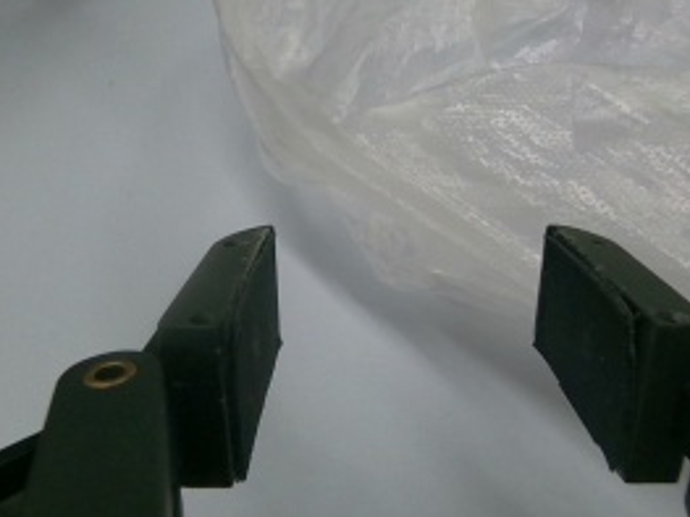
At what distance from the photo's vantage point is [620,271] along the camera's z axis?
8.2 cm

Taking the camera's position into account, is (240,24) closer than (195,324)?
No

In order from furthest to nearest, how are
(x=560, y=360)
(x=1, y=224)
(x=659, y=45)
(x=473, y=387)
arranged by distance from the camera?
1. (x=1, y=224)
2. (x=659, y=45)
3. (x=473, y=387)
4. (x=560, y=360)

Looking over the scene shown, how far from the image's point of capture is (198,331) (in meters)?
0.073

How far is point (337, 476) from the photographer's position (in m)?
0.158

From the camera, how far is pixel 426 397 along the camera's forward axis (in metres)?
0.161

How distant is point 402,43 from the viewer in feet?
0.649

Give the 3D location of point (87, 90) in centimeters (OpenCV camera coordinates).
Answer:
(-12.2, -8.0, 27.8)

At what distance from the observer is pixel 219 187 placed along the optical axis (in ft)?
0.729

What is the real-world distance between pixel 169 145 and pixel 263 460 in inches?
5.47

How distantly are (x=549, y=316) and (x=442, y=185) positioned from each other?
0.052 m

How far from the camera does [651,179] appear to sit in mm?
120

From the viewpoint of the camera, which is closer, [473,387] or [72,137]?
[473,387]

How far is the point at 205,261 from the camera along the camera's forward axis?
94 mm

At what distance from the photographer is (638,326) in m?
0.072

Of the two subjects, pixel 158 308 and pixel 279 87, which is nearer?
pixel 279 87

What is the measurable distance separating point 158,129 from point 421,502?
0.185 metres

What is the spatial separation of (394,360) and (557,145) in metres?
0.077

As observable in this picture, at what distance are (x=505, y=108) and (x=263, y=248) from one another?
7.2 centimetres

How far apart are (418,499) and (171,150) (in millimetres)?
168

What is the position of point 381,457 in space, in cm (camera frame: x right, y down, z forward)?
(1.0, 5.5, 15.7)

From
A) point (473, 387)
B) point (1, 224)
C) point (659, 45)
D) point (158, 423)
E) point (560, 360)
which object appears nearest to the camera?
point (158, 423)

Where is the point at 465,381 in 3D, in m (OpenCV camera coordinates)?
(0.034, 0.035, 0.160)
